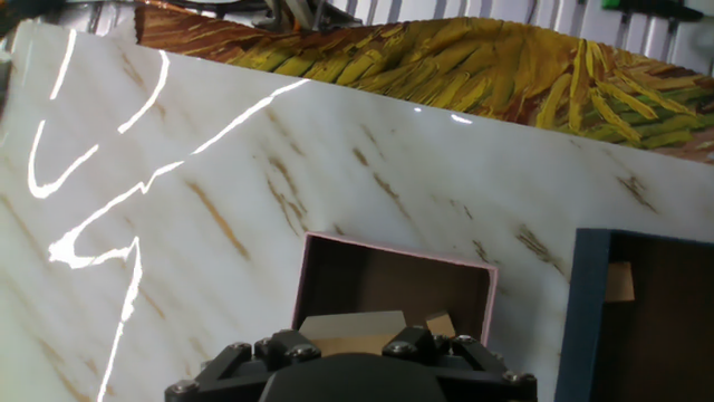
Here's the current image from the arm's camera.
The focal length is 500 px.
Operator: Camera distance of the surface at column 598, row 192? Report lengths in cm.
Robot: Approximately 43.4 cm
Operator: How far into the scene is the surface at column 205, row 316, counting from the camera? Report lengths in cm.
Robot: Approximately 45.8 cm
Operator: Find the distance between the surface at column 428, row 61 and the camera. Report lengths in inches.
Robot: Approximately 17.4 in
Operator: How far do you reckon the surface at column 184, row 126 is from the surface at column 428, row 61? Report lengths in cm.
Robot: Approximately 23.0 cm
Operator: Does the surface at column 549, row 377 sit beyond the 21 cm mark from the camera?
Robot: Yes
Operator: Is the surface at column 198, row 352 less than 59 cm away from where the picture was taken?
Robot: Yes
